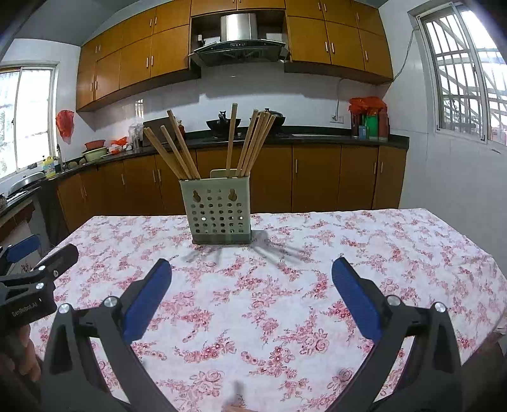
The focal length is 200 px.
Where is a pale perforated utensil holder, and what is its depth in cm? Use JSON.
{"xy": [217, 202], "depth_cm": 37.0}
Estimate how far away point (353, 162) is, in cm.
148.4
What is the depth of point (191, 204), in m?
0.374
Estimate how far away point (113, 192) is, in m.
1.633
